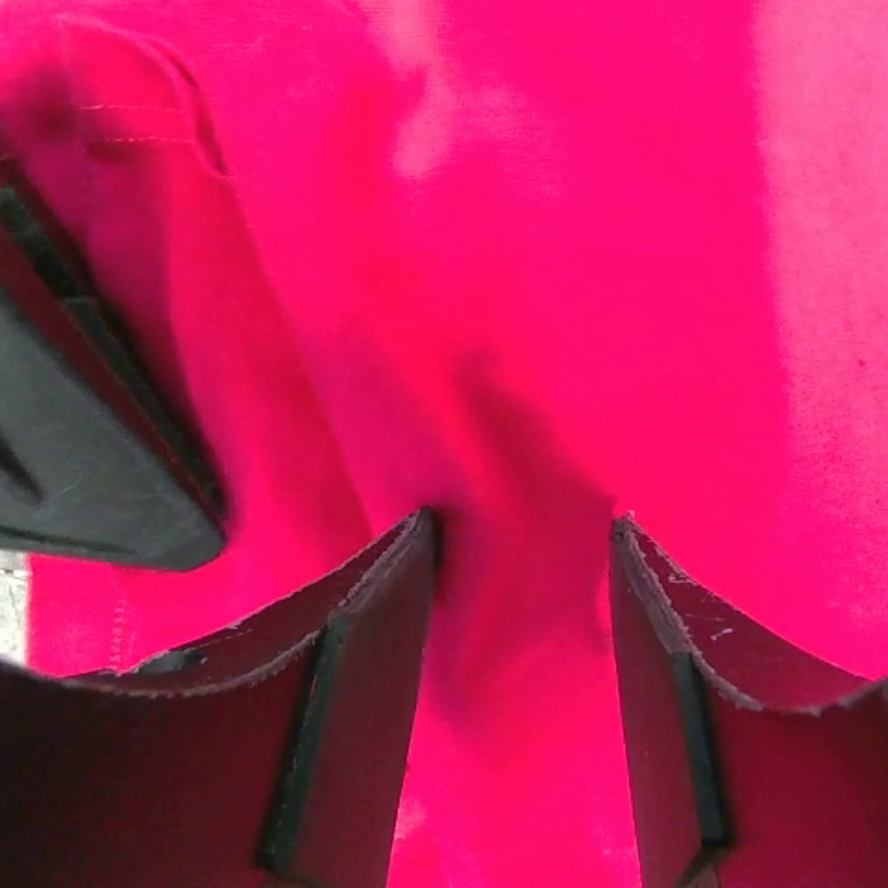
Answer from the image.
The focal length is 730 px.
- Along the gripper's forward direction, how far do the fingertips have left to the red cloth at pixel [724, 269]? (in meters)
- About 0.051 m.
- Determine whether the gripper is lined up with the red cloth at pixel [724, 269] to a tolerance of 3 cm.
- no
